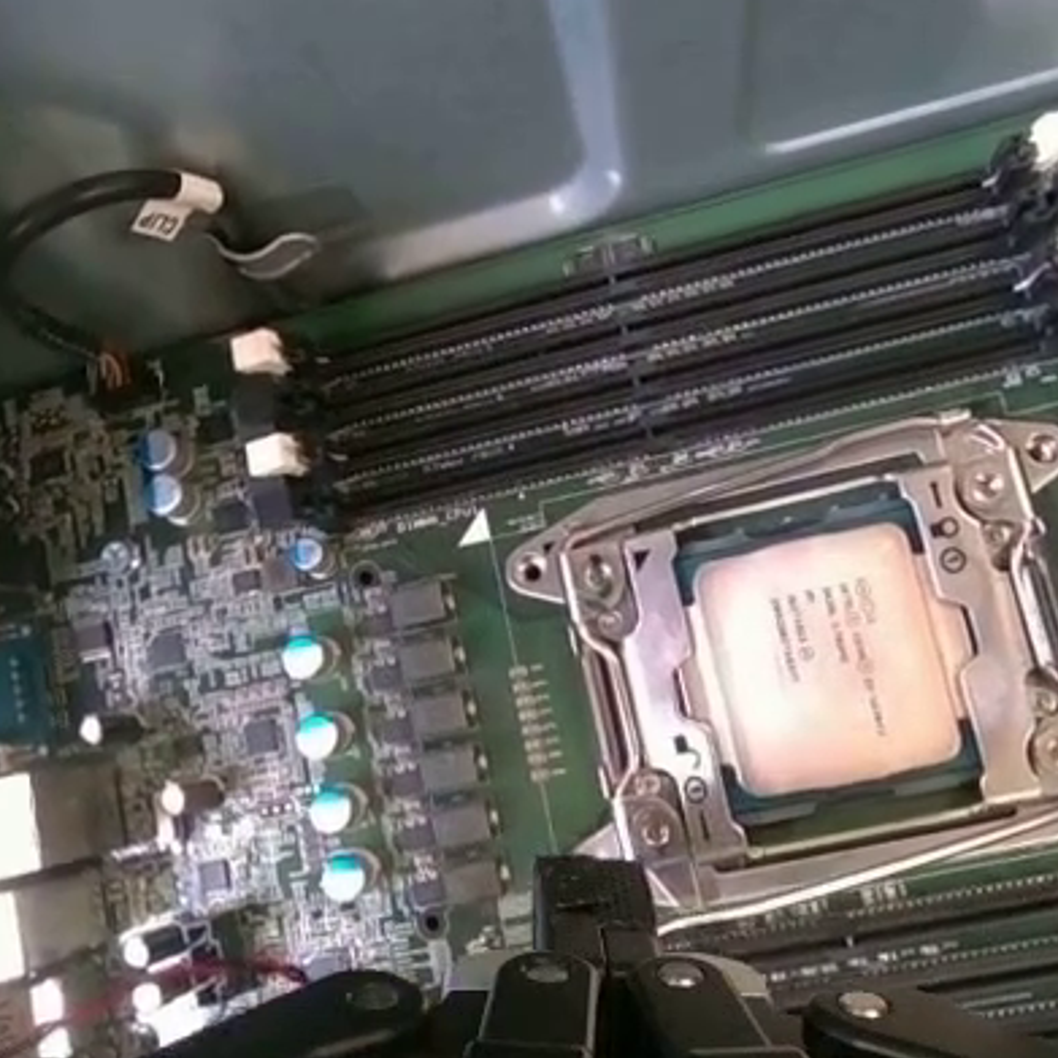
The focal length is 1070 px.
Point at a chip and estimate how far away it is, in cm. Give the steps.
Position in the image: (834, 656)
Opposite edges: (701, 682), (966, 638)
Apparent size = √((966 - 701)² + (682 - 638)²) = 269 px
Physical size ≈ 4.5 cm
Distance from the camera = focal length × physical size / apparent size = 1070 × 4.5 / 269 = 17.9 cm
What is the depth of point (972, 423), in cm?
18.7
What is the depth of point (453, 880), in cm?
19.2
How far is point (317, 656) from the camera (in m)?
0.20
